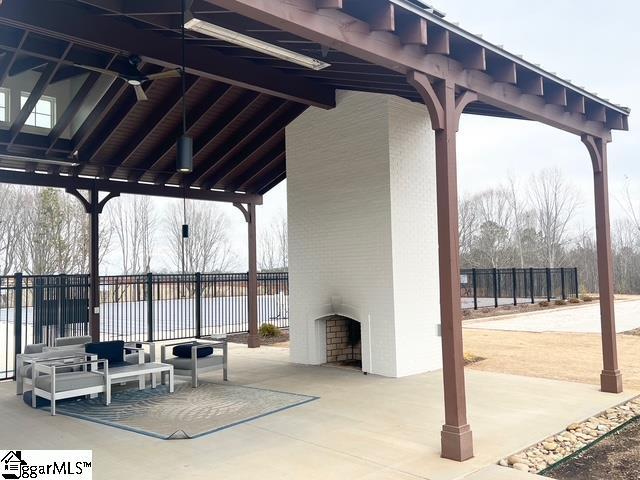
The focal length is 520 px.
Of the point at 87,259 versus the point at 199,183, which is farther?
the point at 87,259

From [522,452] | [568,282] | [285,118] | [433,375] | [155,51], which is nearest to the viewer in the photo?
[522,452]

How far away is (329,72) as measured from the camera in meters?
7.88

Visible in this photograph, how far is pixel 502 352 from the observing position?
36.8ft

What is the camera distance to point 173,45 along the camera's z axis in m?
6.97

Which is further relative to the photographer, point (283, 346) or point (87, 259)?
point (87, 259)

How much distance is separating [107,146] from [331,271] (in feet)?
16.9

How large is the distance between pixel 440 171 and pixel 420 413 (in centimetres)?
303

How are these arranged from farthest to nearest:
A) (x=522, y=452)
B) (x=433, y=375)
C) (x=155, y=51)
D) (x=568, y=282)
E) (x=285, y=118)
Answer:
(x=568, y=282)
(x=285, y=118)
(x=433, y=375)
(x=155, y=51)
(x=522, y=452)

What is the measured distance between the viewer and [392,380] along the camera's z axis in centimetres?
851

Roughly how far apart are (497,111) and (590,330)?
28.7 feet

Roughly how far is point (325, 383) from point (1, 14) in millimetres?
6460

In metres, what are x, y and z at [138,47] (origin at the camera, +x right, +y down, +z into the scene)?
(-2.29, -2.42, 6.61)

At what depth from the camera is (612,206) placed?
26672mm

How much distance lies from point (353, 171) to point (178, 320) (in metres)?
13.4

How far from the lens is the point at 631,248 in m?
35.2

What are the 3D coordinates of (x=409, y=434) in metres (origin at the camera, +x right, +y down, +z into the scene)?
(0.96, 2.08, 5.61)

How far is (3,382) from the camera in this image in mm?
9211

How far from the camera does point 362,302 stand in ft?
30.5

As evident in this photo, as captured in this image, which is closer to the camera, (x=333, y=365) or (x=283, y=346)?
(x=333, y=365)

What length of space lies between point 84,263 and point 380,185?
2313cm

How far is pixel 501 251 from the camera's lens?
3562 cm

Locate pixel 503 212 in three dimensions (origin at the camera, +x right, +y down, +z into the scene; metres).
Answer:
(12.98, -1.95, 37.09)
